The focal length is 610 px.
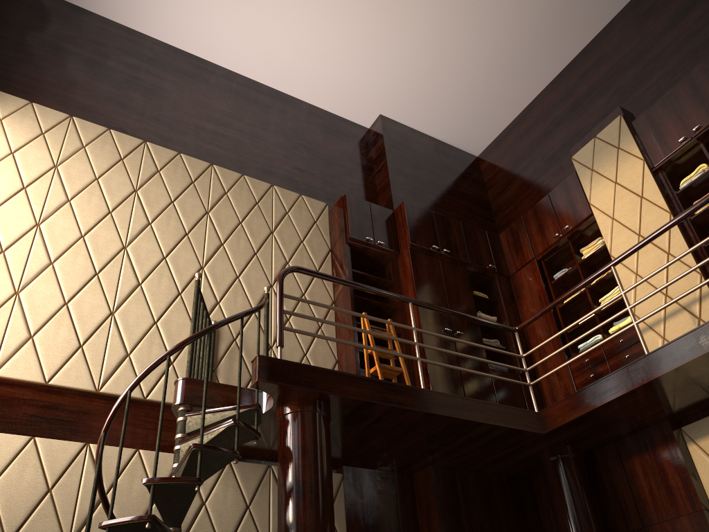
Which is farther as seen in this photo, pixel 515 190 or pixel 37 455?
pixel 515 190

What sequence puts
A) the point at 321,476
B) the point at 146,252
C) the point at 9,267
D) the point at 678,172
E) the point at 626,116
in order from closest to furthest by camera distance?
the point at 321,476
the point at 9,267
the point at 146,252
the point at 678,172
the point at 626,116

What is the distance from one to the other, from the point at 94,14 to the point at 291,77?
2016 millimetres

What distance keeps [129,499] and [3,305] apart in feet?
4.82

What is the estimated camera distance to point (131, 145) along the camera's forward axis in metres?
5.22

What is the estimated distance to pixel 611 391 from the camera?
156 inches

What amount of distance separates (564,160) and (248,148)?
329 centimetres

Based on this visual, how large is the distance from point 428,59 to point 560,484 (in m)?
4.45

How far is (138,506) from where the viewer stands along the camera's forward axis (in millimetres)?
3686

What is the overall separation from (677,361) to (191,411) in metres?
2.87

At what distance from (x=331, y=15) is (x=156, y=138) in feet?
7.14

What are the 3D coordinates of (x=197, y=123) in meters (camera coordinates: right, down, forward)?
(-1.49, -1.35, 5.84)

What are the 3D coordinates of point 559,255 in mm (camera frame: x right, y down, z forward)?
(1979, -104, 5940)

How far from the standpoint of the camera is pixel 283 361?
3523 mm

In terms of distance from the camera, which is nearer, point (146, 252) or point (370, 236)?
point (146, 252)

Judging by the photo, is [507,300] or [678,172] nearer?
[678,172]

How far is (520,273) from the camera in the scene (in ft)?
20.1

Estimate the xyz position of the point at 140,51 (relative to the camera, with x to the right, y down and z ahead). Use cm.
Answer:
(-208, -209, 598)

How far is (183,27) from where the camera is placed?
6.13m

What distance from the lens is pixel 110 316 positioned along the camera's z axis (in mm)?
4271

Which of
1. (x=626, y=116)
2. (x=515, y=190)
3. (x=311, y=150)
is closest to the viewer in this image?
(x=626, y=116)

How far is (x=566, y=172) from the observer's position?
6.41m

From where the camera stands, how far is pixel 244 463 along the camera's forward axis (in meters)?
4.18
